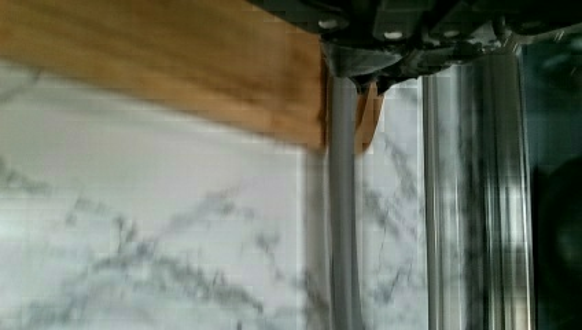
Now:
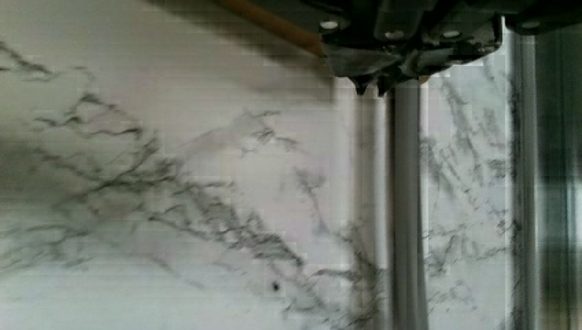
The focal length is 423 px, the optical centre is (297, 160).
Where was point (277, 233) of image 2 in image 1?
[240, 284]
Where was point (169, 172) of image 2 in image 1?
[149, 248]
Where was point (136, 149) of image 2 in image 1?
[123, 234]
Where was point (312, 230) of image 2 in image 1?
[269, 278]
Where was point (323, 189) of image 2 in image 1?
[279, 244]
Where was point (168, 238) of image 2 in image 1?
[149, 299]
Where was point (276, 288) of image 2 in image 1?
[240, 326]
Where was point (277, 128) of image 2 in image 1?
[237, 201]
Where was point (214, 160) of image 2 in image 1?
[185, 234]
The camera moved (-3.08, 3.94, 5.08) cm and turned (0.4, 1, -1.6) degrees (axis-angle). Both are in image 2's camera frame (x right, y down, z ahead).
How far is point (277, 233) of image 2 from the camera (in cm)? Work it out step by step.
Match in image 1: (240, 284)
Lens distortion: small
With the camera's turn undone = (240, 284) rotated by (-0.4, -1, 1.6) degrees = (229, 286)
Shift in y = 286 − 233 = 53 px
Pixels from centre = 286 − 160 = 126 px
Depth = (focal length × move down − pixels from centre × move ahead) ÷ shift = (423 × 3.94 − 126 × 5.08) ÷ 53 = (1666.62 − 640.08) ÷ 53 = 1026.54 ÷ 53 = 19.4 cm
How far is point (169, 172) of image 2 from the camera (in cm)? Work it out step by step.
Match in image 1: (149, 248)
Lens distortion: small
With the camera's turn undone = (149, 248) rotated by (-0.4, -1, 1.6) degrees = (138, 247)
Shift in y = 247 − 172 = 75 px
Pixels from centre = 247 − 160 = 87 px
Depth = (focal length × move down − pixels from centre × move ahead) ÷ shift = (423 × 3.94 − 87 × 5.08) ÷ 75 = (1666.62 − 441.96) ÷ 75 = 1224.66 ÷ 75 = 16.3 cm
